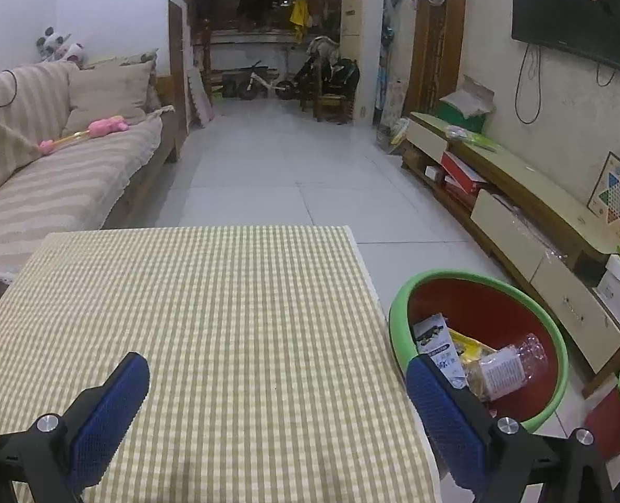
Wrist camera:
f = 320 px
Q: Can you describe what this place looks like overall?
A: It's a lived-in room with a pale tiled floor, a striped sofa on the left and a long low cabinet under a wall-mounted screen on the right. A table with a checked cloth fills the foreground, next to a green-rimmed bin holding some packaging. A small bike and other household things are at the far end.
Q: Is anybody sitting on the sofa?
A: No, nobody is.
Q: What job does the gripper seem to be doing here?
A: Possibly putting rubbish in a bin
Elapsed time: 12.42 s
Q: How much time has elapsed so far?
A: 12.42 s
Q: How far does the point @ 472,344 lie from the point of view of this shot in m?
A: 0.41
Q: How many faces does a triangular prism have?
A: A triangular prism has five faces.
